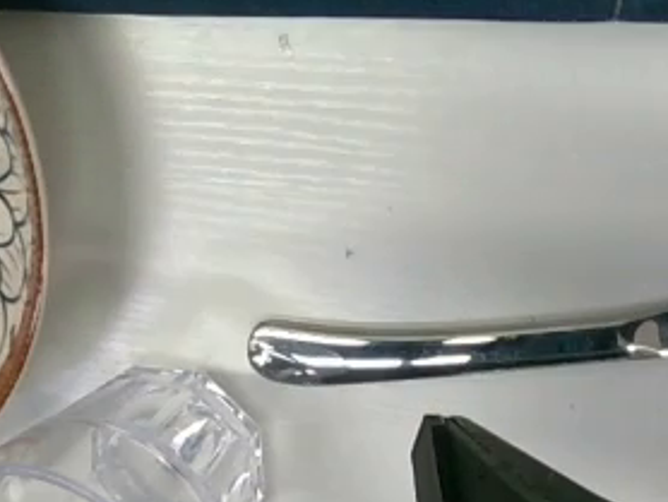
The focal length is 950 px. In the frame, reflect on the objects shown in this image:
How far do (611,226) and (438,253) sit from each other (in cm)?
4.5

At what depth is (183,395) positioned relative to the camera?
0.995 feet

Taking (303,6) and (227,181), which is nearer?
(303,6)

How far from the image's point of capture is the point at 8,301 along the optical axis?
291mm

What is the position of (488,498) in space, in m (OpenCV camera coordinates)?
(0.020, 0.032, 0.123)

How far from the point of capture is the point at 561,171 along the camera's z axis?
25.8cm

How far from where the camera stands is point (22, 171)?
0.28 metres

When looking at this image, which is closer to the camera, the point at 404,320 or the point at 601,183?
the point at 601,183

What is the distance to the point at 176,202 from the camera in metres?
0.29

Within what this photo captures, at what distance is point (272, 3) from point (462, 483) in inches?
6.42

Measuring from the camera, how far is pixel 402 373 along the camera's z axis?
281mm

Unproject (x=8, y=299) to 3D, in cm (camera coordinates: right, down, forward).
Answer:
(-10.4, 1.5, 29.2)

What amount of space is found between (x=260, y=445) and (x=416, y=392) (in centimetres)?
5.5

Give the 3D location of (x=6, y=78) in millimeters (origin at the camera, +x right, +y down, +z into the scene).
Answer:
(-90, -48, 254)

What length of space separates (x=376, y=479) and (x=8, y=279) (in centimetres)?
13.3

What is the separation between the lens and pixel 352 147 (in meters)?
0.27

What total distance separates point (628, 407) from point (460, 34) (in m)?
0.11

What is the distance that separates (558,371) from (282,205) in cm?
9.1

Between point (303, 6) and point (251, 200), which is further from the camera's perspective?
point (251, 200)

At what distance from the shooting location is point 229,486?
0.30 m

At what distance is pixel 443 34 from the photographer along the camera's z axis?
0.26 meters
